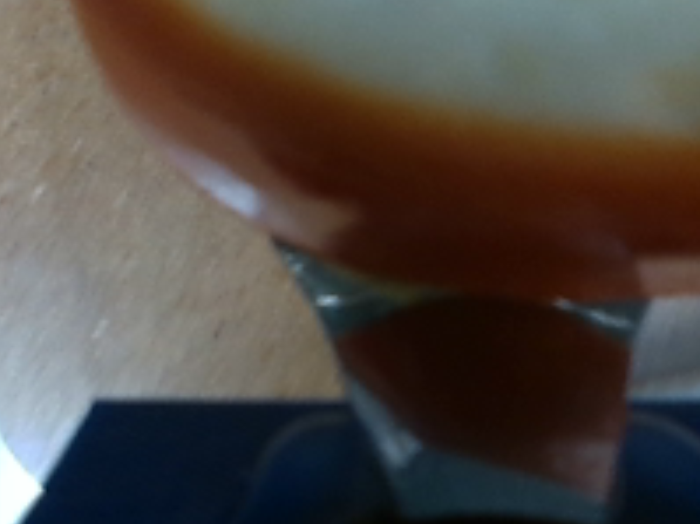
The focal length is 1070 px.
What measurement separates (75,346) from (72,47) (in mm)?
68

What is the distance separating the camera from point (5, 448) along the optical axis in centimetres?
24.3

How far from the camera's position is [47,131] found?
0.817 feet

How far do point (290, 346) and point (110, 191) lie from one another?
54 mm

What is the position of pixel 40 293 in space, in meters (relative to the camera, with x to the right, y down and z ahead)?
(-0.070, 0.007, 0.246)

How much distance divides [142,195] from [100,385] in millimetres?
44

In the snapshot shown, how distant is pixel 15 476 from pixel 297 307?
7.3cm

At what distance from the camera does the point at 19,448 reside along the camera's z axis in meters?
0.24

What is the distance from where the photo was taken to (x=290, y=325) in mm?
246

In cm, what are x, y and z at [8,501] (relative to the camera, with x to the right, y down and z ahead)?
(-7.6, 5.4, 24.2)

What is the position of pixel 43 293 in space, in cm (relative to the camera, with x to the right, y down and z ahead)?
(-6.9, 0.7, 24.6)

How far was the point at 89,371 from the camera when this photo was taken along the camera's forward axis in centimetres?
24.4

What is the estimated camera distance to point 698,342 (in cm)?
24.5

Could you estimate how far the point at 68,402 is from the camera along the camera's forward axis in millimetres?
244

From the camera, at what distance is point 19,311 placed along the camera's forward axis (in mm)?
245

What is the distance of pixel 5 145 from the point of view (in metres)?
0.25
